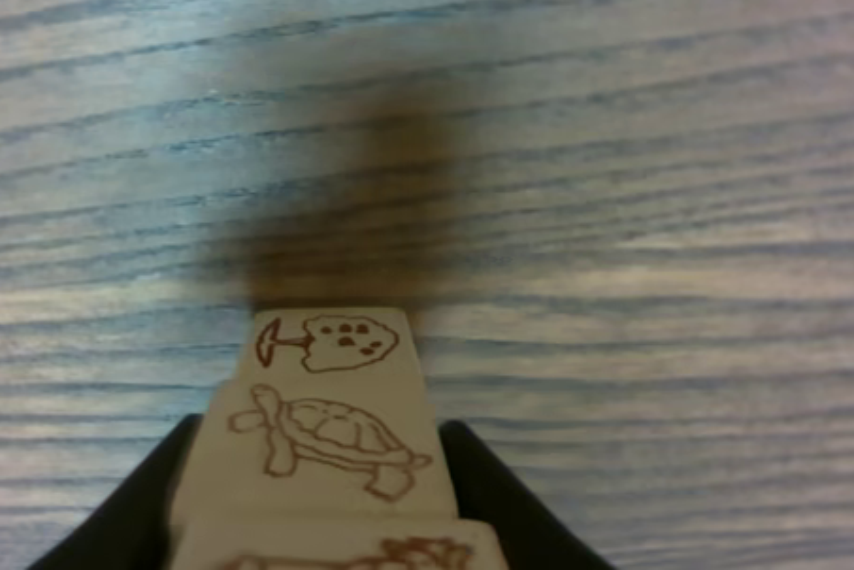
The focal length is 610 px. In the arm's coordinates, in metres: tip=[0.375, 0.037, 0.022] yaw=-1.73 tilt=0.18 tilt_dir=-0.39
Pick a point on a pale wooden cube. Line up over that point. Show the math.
Pale wooden cube: pixel (225, 542)
Spot straight below the gripper: (332, 365)
Error right in the image ≈ -0.011 m
Error up in the image ≈ 0.013 m, ignoring height (the point only appears below the landing spot because of the viewpoint)
Image right, in the arm's axes = (cos(yaw), sin(yaw)) = (cos(-1.73), sin(-1.73)) = (-0.159, -0.987)
Image up, in the arm's axes = (-sin(yaw), cos(yaw)) = (0.987, -0.159)
Move = error right × image right + error up × image up = -0.011 × (-0.159, -0.987) + 0.013 × (0.987, -0.159) = (0.015, 0.009) m
Goal = tip + move = (0.375, 0.037) + (0.015, 0.009) = (0.390, 0.046) m
Length of the move = √(0.015² + 0.009²) = 0.017 m
Lined up before moving (within 0.02 m)? 0.017 < 0.02, so yes
